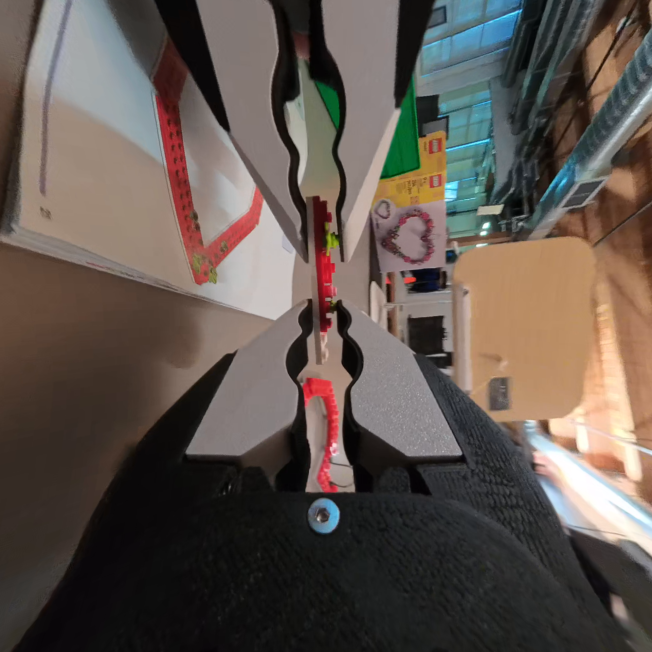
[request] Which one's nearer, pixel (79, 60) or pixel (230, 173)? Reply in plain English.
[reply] pixel (79, 60)
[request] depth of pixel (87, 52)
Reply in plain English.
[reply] About 9.9cm.
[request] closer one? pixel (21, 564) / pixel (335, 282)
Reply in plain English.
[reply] Closer: pixel (21, 564)
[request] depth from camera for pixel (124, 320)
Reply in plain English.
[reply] It's about 11.0cm away.
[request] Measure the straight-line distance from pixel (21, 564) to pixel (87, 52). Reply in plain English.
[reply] Somewhere around 17.1cm.
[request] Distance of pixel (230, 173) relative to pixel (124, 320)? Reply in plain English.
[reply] Estimated: 11.0cm.
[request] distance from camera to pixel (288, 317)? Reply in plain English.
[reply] It's about 11.6cm away.
